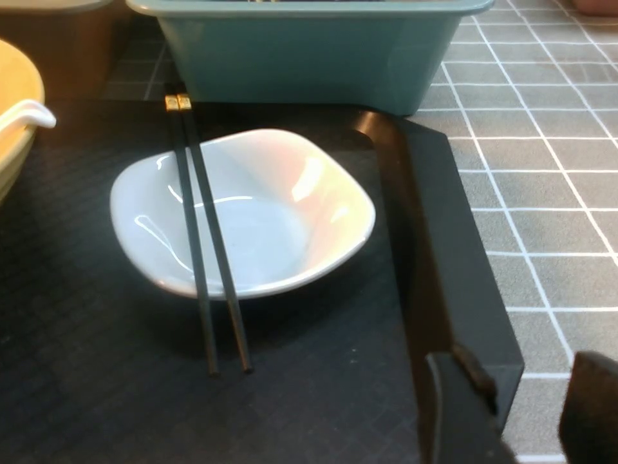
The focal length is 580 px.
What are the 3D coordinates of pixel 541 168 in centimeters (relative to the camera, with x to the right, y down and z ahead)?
(15.3, -4.2, 38.9)

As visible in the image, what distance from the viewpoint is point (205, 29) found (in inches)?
14.37

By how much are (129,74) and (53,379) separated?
0.293 m

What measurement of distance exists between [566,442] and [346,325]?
17.2cm

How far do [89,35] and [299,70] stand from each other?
143mm

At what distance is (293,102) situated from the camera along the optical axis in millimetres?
424

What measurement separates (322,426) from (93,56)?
30.8 cm

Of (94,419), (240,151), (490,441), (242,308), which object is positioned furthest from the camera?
(240,151)

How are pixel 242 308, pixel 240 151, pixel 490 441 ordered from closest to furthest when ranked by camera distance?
pixel 490 441 → pixel 242 308 → pixel 240 151

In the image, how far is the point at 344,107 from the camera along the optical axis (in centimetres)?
41.9

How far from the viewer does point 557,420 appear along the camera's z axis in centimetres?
24.9

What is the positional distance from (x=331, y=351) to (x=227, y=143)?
14.7cm

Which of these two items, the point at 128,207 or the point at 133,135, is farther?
the point at 133,135

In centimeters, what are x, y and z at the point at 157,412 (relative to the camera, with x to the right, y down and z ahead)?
(-6.4, 7.6, 24.6)

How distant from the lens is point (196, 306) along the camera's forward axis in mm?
290

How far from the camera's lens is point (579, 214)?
35.4 centimetres

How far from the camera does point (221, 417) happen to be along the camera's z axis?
0.245 m

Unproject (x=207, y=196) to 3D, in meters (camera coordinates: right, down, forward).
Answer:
(-0.057, -0.020, 0.329)

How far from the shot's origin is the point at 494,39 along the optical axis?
541 mm

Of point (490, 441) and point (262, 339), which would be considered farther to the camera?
point (262, 339)

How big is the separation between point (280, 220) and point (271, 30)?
0.122 meters

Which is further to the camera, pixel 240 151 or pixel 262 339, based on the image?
pixel 240 151

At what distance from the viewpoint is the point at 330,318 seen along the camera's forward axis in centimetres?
28.7
